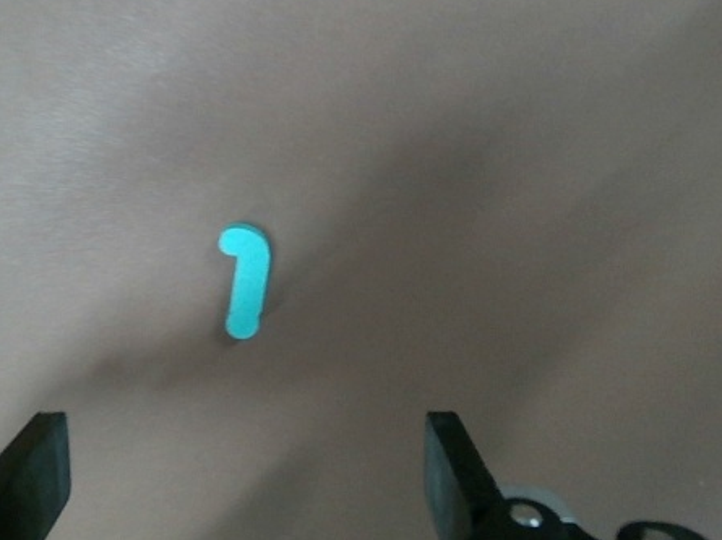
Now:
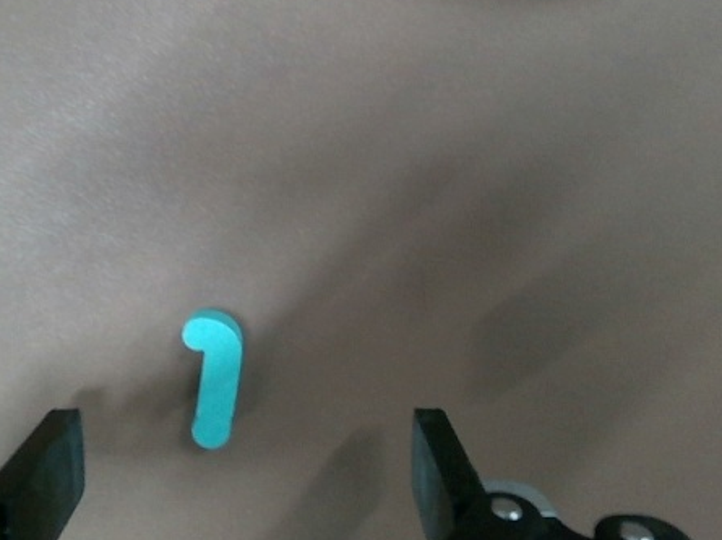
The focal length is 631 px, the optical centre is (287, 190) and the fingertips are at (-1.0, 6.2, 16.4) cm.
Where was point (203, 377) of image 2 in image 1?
[236, 278]
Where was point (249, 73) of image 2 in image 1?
[278, 21]
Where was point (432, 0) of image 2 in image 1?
out of view
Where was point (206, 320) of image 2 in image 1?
[239, 230]
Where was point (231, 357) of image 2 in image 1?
[260, 262]
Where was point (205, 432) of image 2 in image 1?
[237, 325]
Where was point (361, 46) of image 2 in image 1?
out of view
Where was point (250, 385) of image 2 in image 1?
[276, 289]
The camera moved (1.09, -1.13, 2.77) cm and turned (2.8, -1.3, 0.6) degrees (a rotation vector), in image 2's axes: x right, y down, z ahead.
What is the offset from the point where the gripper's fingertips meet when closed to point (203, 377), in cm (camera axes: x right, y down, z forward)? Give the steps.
In image 1: (236, 278)
Lens distortion: small
With the camera's turn undone = (236, 278) rotated by (-2.8, 1.3, -0.6) degrees = (251, 310)
Shift in y = 310 − 377 = -67 px
Pixels from centre = 310 − 190 = 120 px
Depth = (focal length × move down − pixels from centre × move ahead) ÷ shift = (631 × (-1.13) − 120 × 2.77) ÷ (-67) = (-713.03 − 332.4) ÷ (-67) = -1045.43 ÷ (-67) = 15.6 cm
Right of the camera = (x − centre x) × depth ÷ focal length = (203 − 287) × 15.6 ÷ 631 = -2.1 cm
Down from the camera = (y − centre y) × depth ÷ focal length = (377 − 190) × 15.6 ÷ 631 = 4.6 cm
From the fingertips = (right, down, depth) − fingertips = (-2.1, 4.6, 15.6) − (-1.0, 6.2, 16.4) = (-1.1, -1.6, -0.8) cm
Between the fingers? maybe
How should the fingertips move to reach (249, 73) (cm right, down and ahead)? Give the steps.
In image 1: (278, 21)
Lens distortion: small
With the camera's turn undone = (278, 21) rotated by (-2.8, 1.3, -0.6) degrees = (291, 54)
Shift in x = 291 − 249 = 42 px
Pixels from centre = 291 − 287 = 4 px
Depth = (focal length × move right − pixels from centre × move ahead) ÷ shift = (631 × 1.09 − 4 × 2.77) ÷ 42 = (687.79 − 11.08) ÷ 42 = 676.71 ÷ 42 = 16.1 cm
Right of the camera = (x − centre x) × depth ÷ focal length = (249 − 287) × 16.1 ÷ 631 = -1.0 cm
Down from the camera = (y − centre y) × depth ÷ focal length = (73 − 190) × 16.1 ÷ 631 = -3.0 cm
From the fingertips = (right, down, depth) − fingertips = (-1.0, -3.0, 16.1) − (-1.0, 6.2, 16.4) = (0.0, -9.2, -0.3) cm
Between the fingers? no
